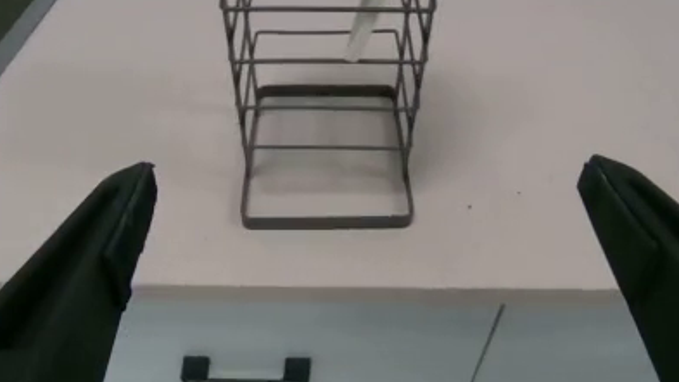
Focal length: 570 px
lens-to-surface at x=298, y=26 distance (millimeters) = 573
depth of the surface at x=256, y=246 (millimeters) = 365
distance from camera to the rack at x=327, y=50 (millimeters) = 541
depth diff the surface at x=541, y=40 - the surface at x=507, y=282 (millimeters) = 214
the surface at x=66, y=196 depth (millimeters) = 396
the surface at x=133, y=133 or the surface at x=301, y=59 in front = surface at x=133, y=133
